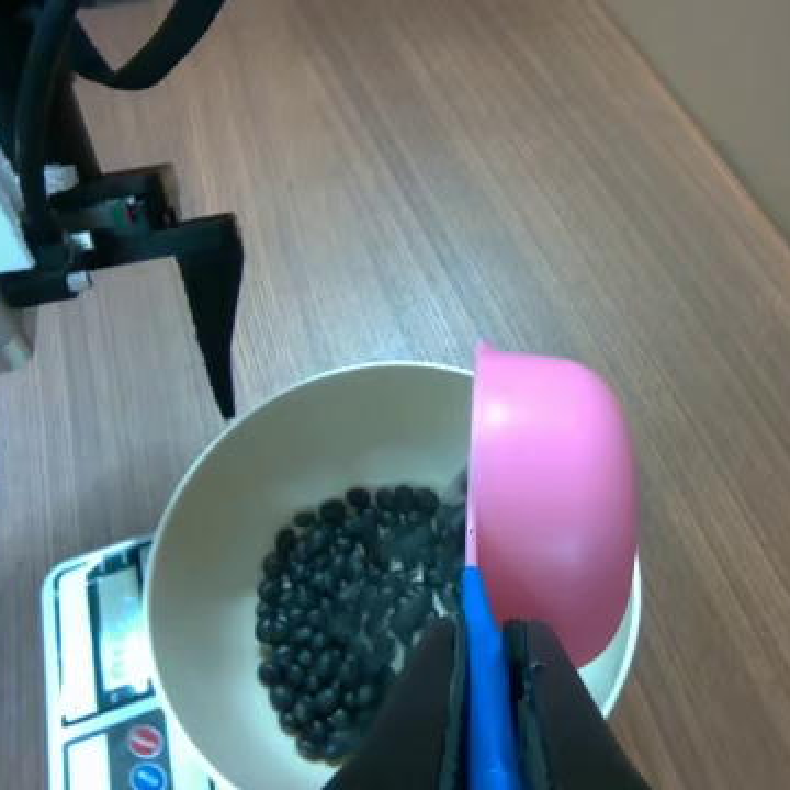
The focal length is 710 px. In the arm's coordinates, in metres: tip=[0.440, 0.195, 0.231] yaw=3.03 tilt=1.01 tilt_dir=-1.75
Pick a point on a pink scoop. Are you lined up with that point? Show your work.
Pink scoop: pixel (551, 501)
Going straight down, the gripper lands at: (491, 655)
Offset right in the image: about 0.013 m
Offset up in the image: about 0.032 m
Image right, in the arm's axes = (cos(yaw), sin(yaw)) = (cos(3.03), sin(3.03)) = (-0.994, 0.111)
Image up, in the arm's axes = (-sin(yaw), cos(yaw)) = (-0.111, -0.994)
Move = offset right * image right + offset up * image up = 0.013 * (-0.994, 0.111) + 0.032 * (-0.111, -0.994) = (-0.016, -0.030) m
New position = tip + move = (0.440, 0.195) + (-0.016, -0.030) = (0.424, 0.165) m
Length of the move = sqrt((-0.016)^2 + (-0.030)^2) = 0.034 m
Lined up (within 0.02 m)? 0.034 >= 0.02, so no
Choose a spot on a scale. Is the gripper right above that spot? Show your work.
Scale: pixel (117, 747)
Going straight down, the gripper lands at: (491, 655)
Offset right in the image: about -0.123 m
Offset up in the image: about 0.011 m (as if seen from straight overhead; perspective puts the point's pixel below the landing spot)
Image right, in the arm's axes = (cos(yaw), sin(yaw)) = (cos(3.03), sin(3.03)) = (-0.994, 0.111)
Image up, in the arm's axes = (-sin(yaw), cos(yaw)) = (-0.111, -0.994)
Move = offset right * image right + offset up * image up = -0.123 * (-0.994, 0.111) + 0.011 * (-0.111, -0.994) = (0.121, -0.025) m
New position = tip + move = (0.440, 0.195) + (0.121, -0.025) = (0.561, 0.170) m
Length of the move = sqrt(0.121^2 + (-0.025)^2) = 0.124 m
Lined up (within 0.02 m)? 0.124 >= 0.02, so no
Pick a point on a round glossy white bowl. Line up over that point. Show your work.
Round glossy white bowl: pixel (365, 426)
Going straight down, the gripper lands at: (491, 655)
Offset right in the image: about -0.036 m
Offset up in the image: about 0.132 m
Image right, in the arm's axes = (cos(yaw), sin(yaw)) = (cos(3.03), sin(3.03)) = (-0.994, 0.111)
Image up, in the arm's axes = (-sin(yaw), cos(yaw)) = (-0.111, -0.994)
Move = offset right * image right + offset up * image up = -0.036 * (-0.994, 0.111) + 0.132 * (-0.111, -0.994) = (0.021, -0.135) m
New position = tip + move = (0.440, 0.195) + (0.021, -0.135) = (0.461, 0.060) m
Length of the move = sqrt(0.021^2 + (-0.135)^2) = 0.137 m
Lined up already (within 0.02 m)? 0.137 >= 0.02, so no
